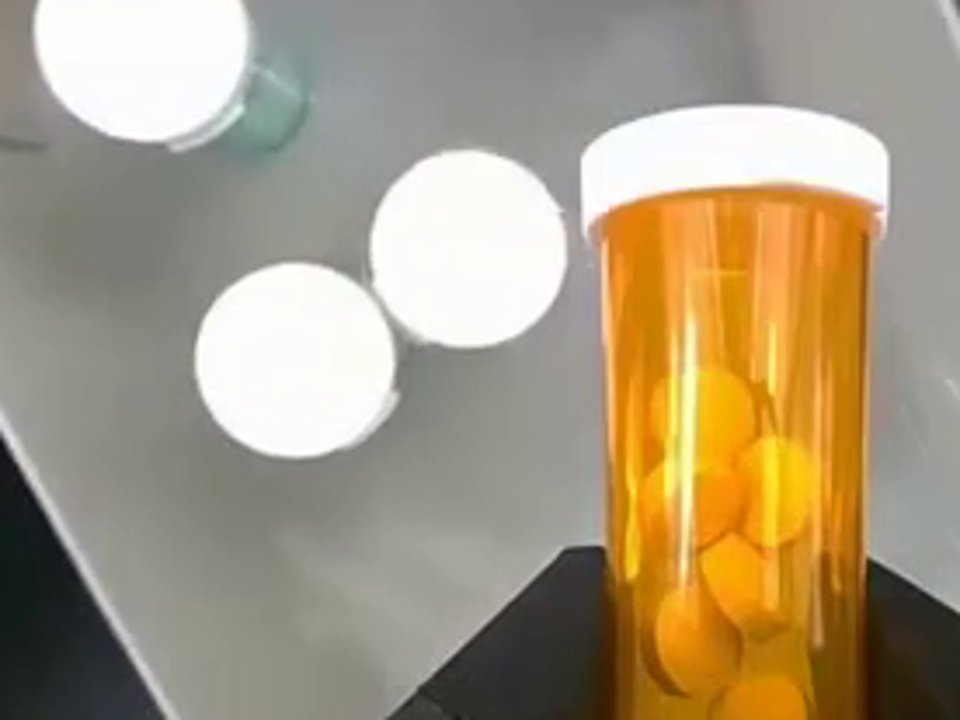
the white cap at 297,356 depth value: 15 centimeters.
the small bottle at 158,60 observed depth: 14 centimeters.
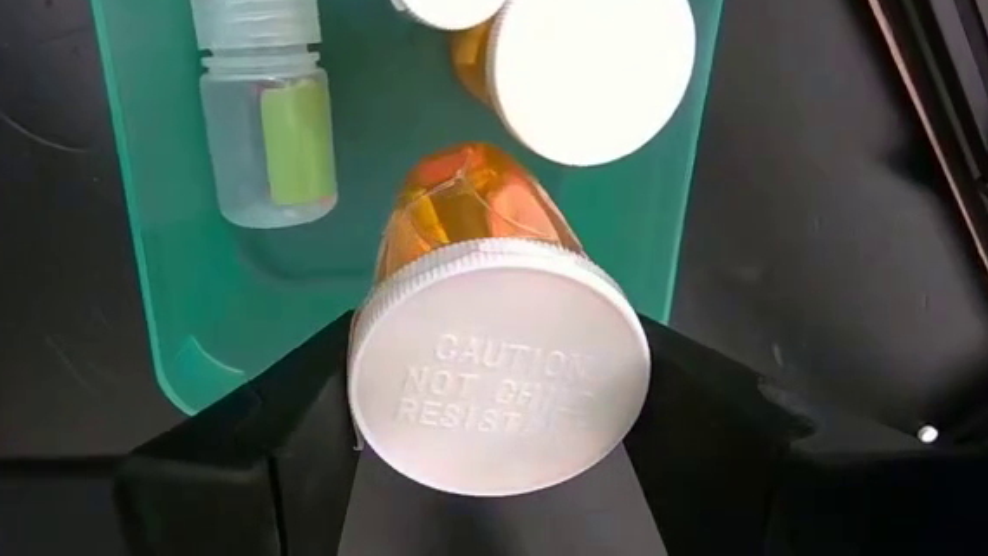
the white round cap at 500,373 depth value: 8 centimeters.
the teal bin observed depth: 19 centimeters.
